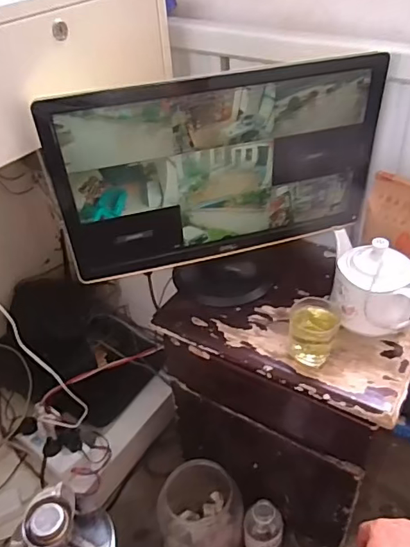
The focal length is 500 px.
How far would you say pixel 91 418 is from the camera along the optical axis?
1.117 metres

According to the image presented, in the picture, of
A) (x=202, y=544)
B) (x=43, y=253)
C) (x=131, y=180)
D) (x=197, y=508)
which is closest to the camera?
(x=131, y=180)

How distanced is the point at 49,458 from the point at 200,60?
0.829m

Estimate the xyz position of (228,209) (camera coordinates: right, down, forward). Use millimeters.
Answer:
(38, -101, 798)

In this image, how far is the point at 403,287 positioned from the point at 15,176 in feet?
2.871

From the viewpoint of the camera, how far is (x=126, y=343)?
1.238 metres

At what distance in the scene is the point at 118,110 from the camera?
0.649 m

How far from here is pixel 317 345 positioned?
72.1 cm

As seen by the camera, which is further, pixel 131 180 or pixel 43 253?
pixel 43 253

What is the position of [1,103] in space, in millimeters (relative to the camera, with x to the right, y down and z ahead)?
(-237, -199, 606)

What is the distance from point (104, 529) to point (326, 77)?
729mm

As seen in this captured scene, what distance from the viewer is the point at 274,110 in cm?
70.6

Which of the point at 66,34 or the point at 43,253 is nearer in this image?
the point at 66,34

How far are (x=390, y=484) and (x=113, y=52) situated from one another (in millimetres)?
1012

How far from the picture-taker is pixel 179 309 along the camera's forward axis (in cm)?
82.6

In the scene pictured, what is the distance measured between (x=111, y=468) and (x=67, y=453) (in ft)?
0.316

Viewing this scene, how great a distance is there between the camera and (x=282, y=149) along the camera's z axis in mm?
753

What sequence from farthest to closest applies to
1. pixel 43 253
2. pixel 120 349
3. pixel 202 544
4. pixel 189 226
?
pixel 43 253 > pixel 120 349 > pixel 202 544 > pixel 189 226

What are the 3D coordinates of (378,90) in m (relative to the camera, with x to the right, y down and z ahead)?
(0.258, -0.270, 0.733)

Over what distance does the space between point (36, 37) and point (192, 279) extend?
1.464 ft

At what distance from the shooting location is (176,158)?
2.341ft

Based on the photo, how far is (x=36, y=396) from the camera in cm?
112.0

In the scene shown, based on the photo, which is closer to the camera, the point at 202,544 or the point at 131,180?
the point at 131,180
